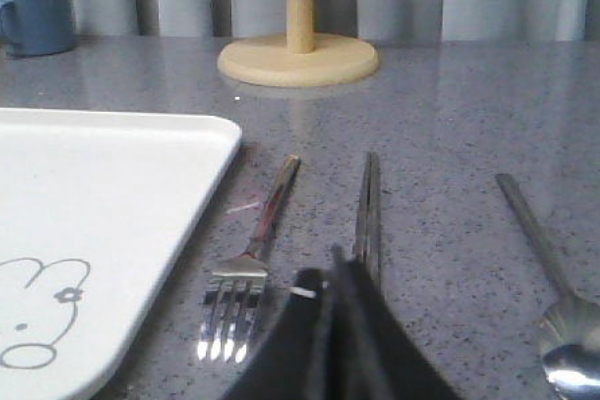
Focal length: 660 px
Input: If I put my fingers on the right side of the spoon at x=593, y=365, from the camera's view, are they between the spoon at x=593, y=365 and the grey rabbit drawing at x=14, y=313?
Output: no
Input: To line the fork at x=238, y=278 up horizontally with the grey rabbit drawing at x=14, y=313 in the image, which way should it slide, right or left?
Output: left
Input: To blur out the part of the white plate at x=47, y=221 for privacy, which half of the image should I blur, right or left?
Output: left
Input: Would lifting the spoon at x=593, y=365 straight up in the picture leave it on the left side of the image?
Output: no
